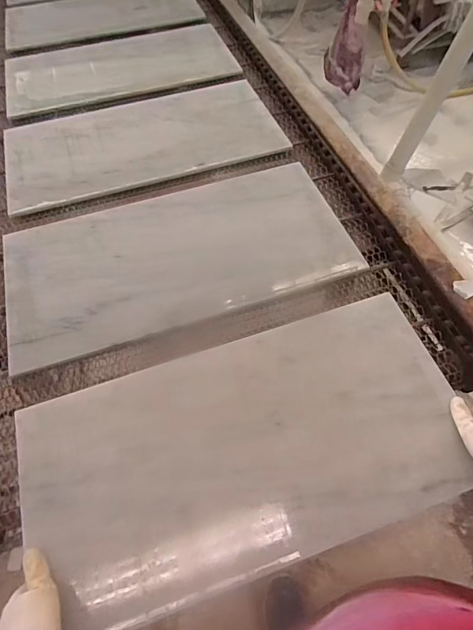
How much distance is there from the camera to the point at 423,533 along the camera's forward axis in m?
1.11

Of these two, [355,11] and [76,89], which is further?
[355,11]

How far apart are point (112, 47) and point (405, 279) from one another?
1015 mm

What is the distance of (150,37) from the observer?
115.4 cm

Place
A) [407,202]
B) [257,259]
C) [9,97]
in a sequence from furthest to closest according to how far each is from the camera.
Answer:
[407,202], [9,97], [257,259]

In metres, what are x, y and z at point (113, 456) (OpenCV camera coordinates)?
(-0.162, 0.186, 0.542)

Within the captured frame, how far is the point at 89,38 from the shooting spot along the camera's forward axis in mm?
1184

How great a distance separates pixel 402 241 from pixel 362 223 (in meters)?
0.08

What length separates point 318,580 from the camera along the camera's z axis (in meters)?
1.05

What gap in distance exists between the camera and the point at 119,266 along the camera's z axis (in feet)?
2.37

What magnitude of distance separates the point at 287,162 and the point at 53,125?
54.6cm

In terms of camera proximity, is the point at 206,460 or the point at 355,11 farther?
the point at 355,11

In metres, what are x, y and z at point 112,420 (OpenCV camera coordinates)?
(-0.168, 0.143, 0.562)

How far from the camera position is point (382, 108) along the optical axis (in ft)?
6.85

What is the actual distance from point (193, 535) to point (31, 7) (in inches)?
61.58

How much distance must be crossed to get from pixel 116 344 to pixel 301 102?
74.6cm

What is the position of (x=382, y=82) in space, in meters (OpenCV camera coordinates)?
(0.772, -1.231, 2.164)

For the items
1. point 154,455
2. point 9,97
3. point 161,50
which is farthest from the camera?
point 161,50

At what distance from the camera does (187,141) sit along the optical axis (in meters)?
0.89

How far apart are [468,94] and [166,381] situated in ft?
7.71

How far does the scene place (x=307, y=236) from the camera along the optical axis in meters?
0.76

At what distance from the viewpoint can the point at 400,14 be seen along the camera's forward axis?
7.419 feet

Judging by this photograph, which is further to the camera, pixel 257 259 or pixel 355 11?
pixel 355 11
